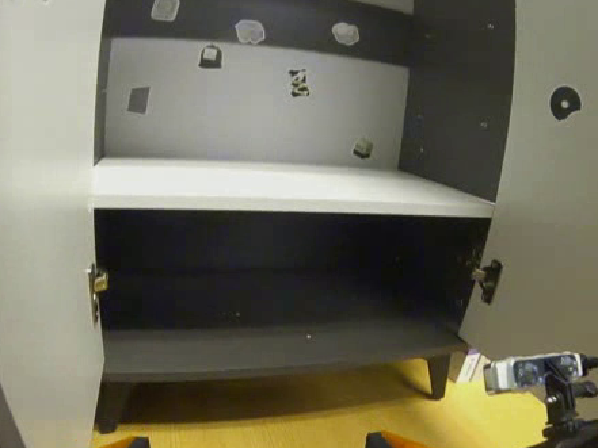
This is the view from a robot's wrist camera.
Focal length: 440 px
In the depth comparison of the point at column 369, row 42 and the point at column 88, row 121, the closer one is the point at column 88, row 121.
The depth of the point at column 355, row 183 is 547 millimetres.
Of the pair the point at column 284, row 15 and the point at column 496, row 418, the one farther out is the point at column 284, row 15.
The distance from the camera to the point at column 71, row 79 is 245 millimetres.
